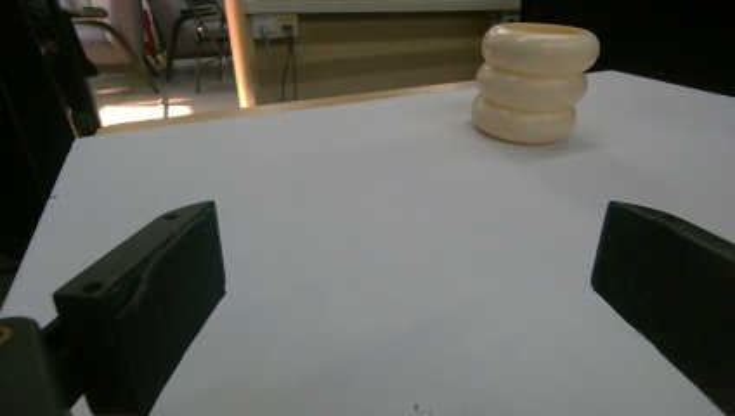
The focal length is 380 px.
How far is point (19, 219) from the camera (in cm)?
116.7
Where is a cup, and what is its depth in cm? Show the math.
Location: (539, 56)
Opposite edges: (477, 73), (585, 91)
Apparent size = √((585 - 477)² + (91 - 73)²) = 109 px
Physical size ≈ 10.0 cm
Depth = focal length × physical size / apparent size = 380 × 10.0 / 109 = 34.9 cm
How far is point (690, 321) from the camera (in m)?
0.07
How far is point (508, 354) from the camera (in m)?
0.17
